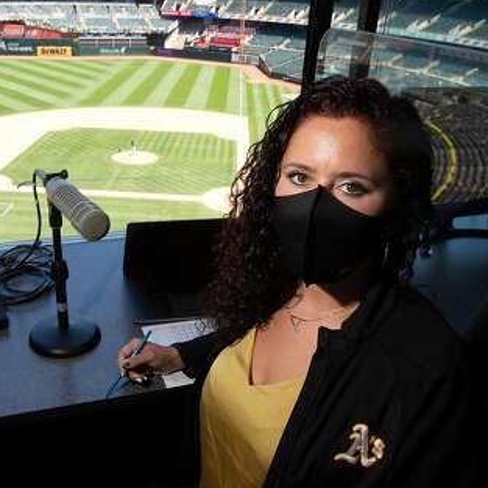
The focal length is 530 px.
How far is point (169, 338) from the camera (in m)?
1.652
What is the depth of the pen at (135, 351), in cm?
143.0
